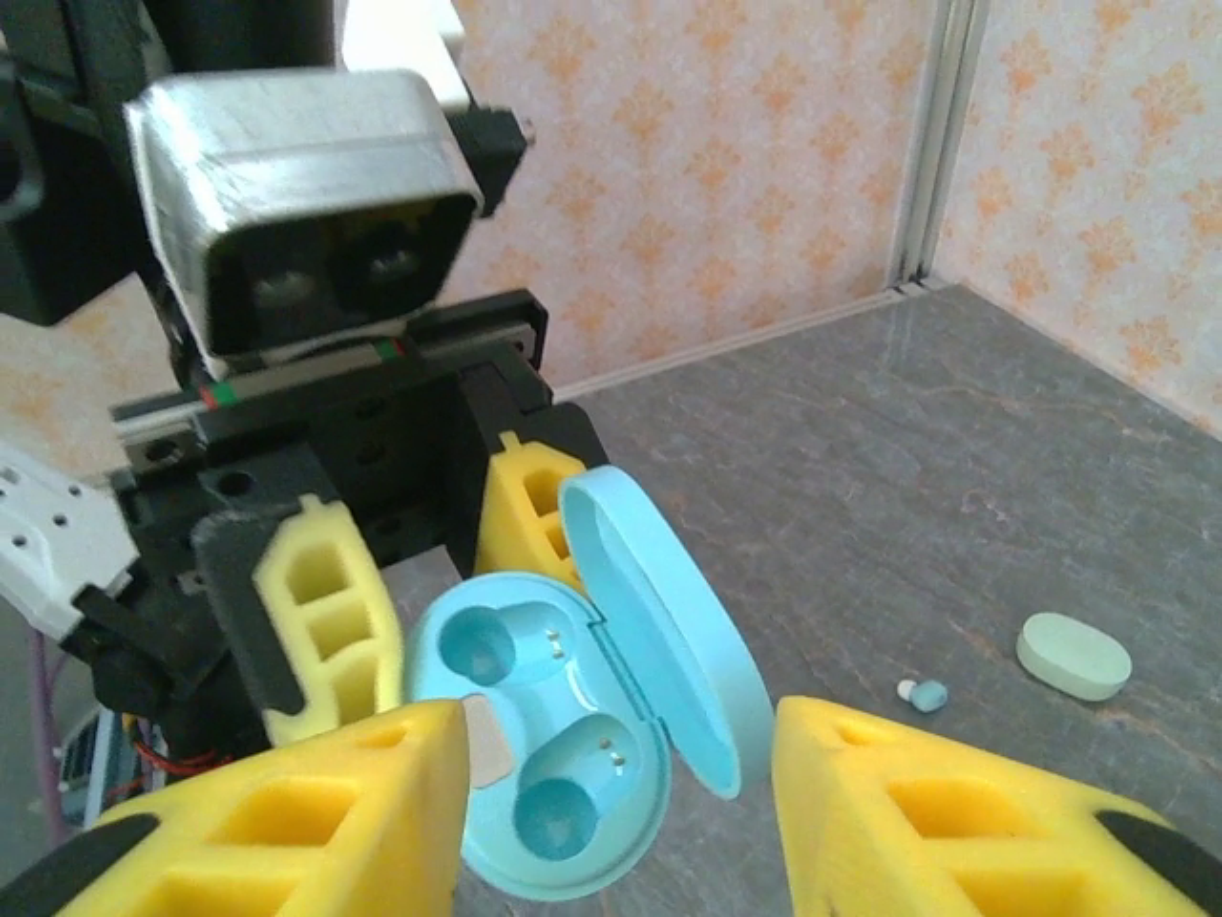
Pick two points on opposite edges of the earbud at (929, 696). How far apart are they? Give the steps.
Actual span ~ 2.7 cm
Endpoints: (900, 696), (948, 696)
Span in the image = 948 - 900 = 48 px
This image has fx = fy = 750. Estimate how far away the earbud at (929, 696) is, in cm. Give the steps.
Distance = focal length * actual span / span in the image = 750 * 2.7 / 48 = 42.2 cm
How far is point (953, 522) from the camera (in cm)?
56.2
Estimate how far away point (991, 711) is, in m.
0.445
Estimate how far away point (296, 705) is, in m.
0.125
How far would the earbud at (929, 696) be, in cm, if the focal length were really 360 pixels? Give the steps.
Distance = focal length * actual span / span in the image = 360 * 2.7 / 48 = 20.3 cm
